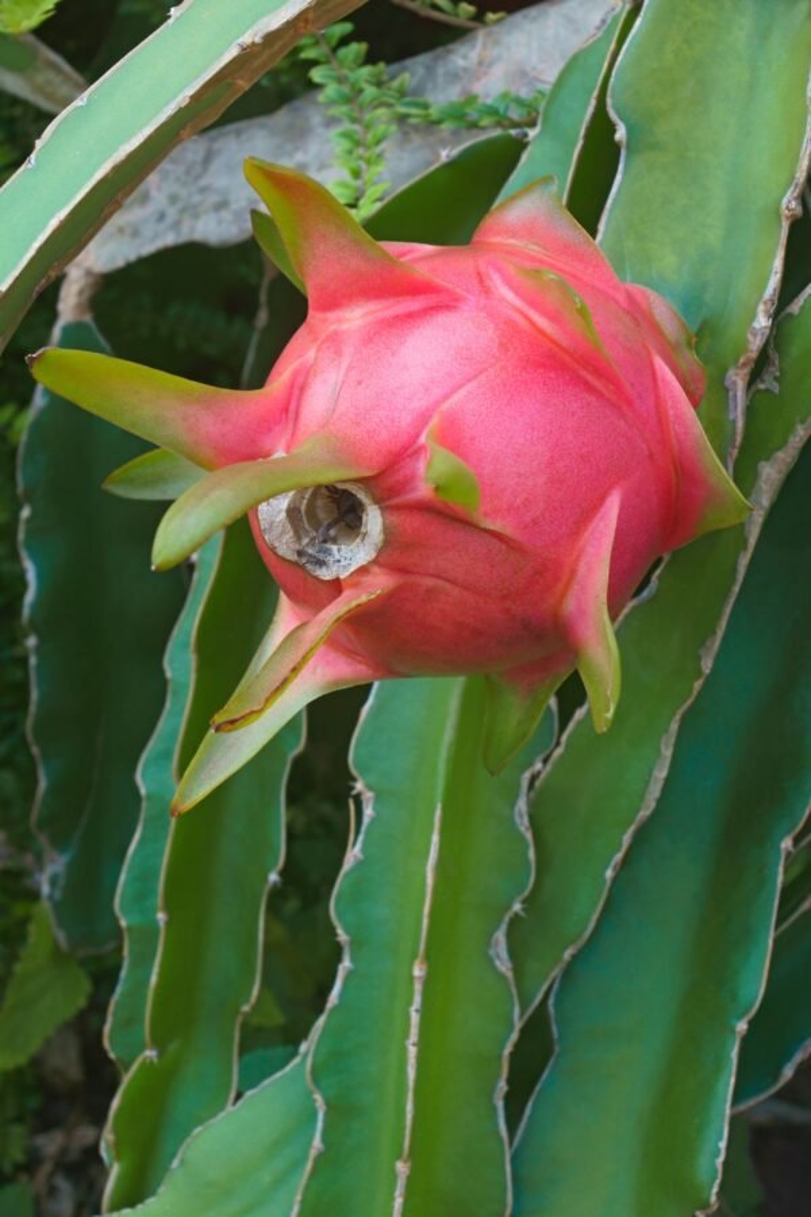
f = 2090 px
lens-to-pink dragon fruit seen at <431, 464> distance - 41 centimeters
